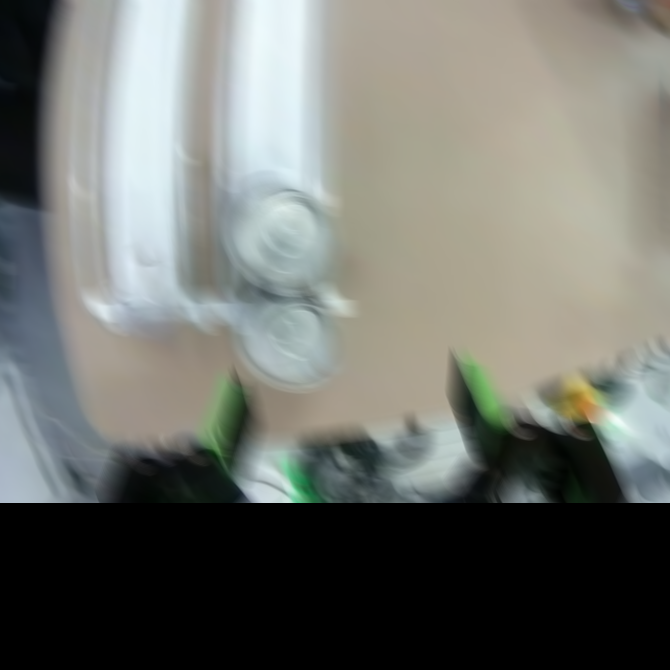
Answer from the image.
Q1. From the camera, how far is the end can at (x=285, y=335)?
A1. 20.7 cm, roughly.

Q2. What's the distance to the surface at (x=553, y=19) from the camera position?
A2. Roughly 35.2 cm.

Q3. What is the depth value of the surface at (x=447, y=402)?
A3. Estimated at 41.8 cm.

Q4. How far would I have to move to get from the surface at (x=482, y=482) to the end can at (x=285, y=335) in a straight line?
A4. They're about 14.8 cm apart.

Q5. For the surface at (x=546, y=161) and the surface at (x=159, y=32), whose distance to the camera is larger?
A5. The surface at (x=546, y=161) lies farther out.

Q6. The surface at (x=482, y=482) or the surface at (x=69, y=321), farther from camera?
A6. The surface at (x=69, y=321) sits farther back.

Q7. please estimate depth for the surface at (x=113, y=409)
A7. Around 33.6 cm.

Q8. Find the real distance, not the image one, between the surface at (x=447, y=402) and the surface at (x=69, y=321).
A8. They're about 42.6 cm apart.

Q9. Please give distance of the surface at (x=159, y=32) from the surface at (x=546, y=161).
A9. ~43.1 cm

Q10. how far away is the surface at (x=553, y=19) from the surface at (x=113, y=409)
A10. About 69.5 cm.

